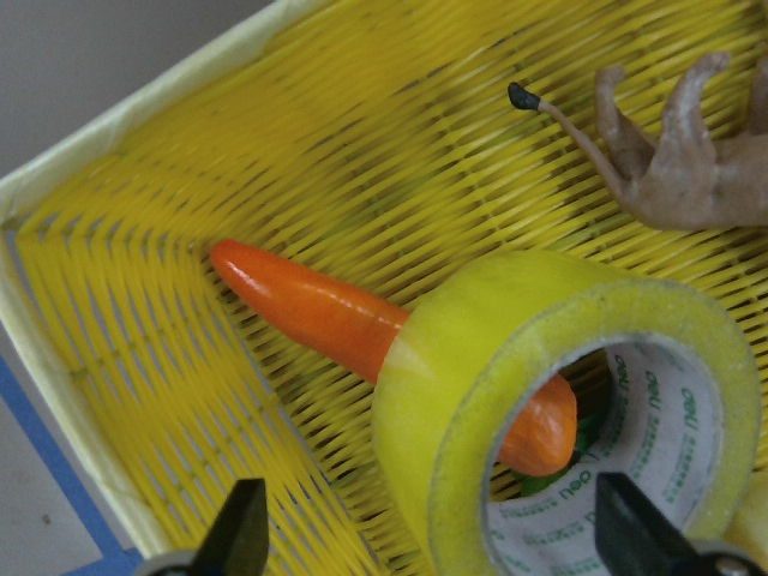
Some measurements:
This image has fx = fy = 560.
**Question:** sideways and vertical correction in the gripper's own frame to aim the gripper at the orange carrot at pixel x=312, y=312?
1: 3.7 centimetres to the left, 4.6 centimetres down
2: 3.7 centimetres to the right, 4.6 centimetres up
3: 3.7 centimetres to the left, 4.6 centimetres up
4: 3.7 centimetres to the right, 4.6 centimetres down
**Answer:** 3: 3.7 centimetres to the left, 4.6 centimetres up

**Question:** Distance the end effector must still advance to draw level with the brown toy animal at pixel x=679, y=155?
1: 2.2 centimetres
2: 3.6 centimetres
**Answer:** 1: 2.2 centimetres

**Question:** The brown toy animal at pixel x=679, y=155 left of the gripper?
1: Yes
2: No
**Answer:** 2: No

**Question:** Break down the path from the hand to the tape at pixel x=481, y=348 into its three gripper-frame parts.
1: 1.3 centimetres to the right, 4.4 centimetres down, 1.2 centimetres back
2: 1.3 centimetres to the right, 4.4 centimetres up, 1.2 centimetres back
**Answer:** 2: 1.3 centimetres to the right, 4.4 centimetres up, 1.2 centimetres back

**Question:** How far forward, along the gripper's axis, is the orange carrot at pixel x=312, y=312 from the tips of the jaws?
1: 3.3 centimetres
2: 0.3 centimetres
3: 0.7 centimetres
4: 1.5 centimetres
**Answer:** 1: 3.3 centimetres

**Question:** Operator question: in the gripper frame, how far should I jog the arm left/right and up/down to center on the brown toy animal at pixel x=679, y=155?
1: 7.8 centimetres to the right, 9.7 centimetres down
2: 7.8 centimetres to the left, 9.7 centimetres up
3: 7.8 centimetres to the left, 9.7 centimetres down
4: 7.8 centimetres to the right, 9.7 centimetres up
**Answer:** 4: 7.8 centimetres to the right, 9.7 centimetres up

